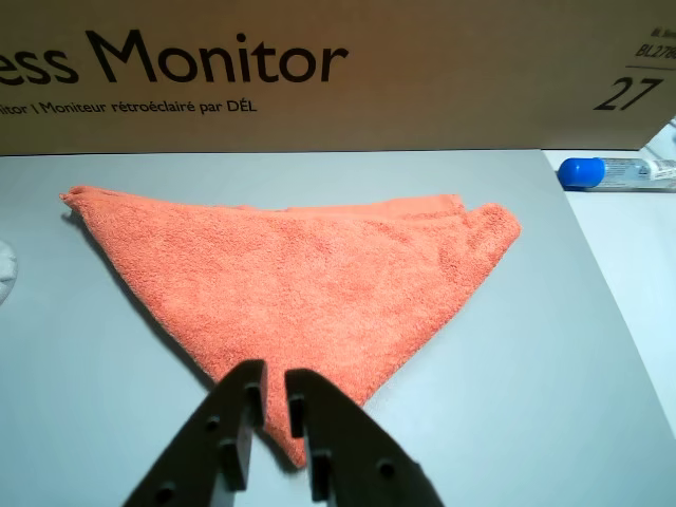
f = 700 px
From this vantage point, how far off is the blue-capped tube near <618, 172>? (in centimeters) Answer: I'd estimate 33.5 cm.
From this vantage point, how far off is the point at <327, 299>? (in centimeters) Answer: I'd estimate 24.0 cm.
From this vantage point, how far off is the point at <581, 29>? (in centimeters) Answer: I'd estimate 25.2 cm.
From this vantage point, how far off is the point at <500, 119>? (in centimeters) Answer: I'd estimate 31.1 cm.
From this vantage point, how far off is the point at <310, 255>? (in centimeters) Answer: I'd estimate 25.2 cm.
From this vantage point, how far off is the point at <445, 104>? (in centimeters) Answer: I'd estimate 29.3 cm.
